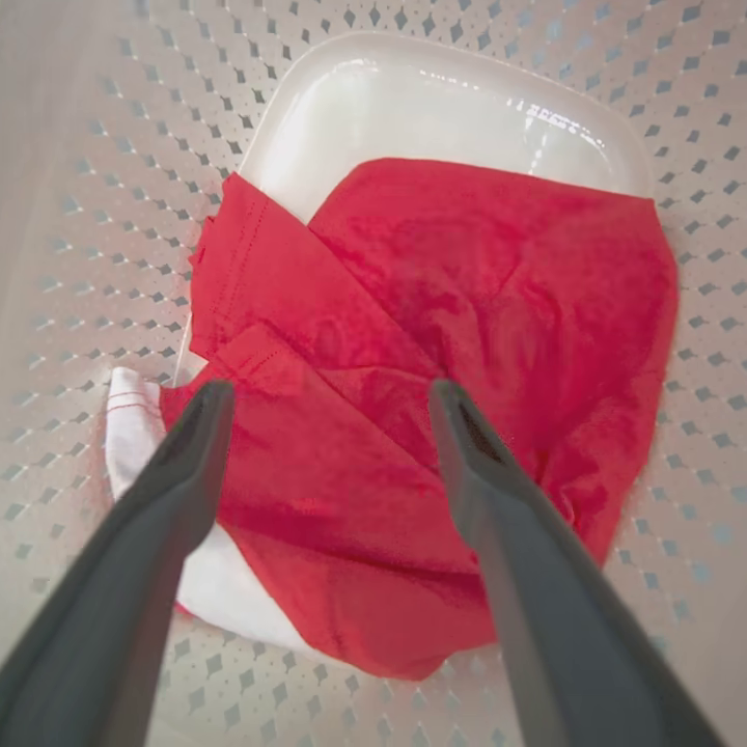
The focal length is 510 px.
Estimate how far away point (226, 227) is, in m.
0.232
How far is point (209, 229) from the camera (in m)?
0.236
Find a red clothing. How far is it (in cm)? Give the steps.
Pixel: (475, 276)
Edges: (357, 665), (456, 165)
Apparent size = √((456 - 357)² + (665 - 165)²) = 510 px
Actual size ≈ 20.0 cm
Depth = focal length · actual size / apparent size = 510 · 20.0 / 510 = 20.0 cm
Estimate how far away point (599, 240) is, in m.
0.192
